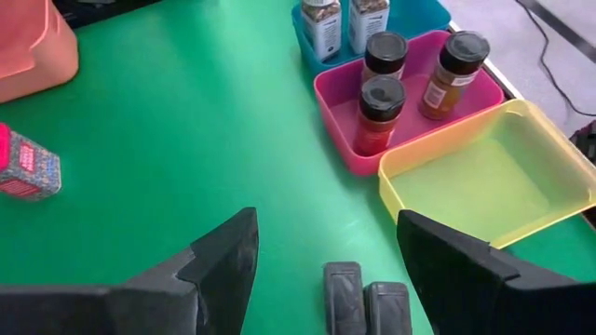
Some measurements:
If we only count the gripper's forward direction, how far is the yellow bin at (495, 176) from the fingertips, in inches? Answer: 9.4 inches
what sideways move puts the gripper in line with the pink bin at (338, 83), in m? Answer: 0.035 meters right
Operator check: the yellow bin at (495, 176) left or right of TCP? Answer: right
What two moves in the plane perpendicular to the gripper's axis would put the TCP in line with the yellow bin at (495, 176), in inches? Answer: 8.7 inches right; 3.0 inches down
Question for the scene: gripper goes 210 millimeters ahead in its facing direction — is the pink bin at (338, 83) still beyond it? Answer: yes
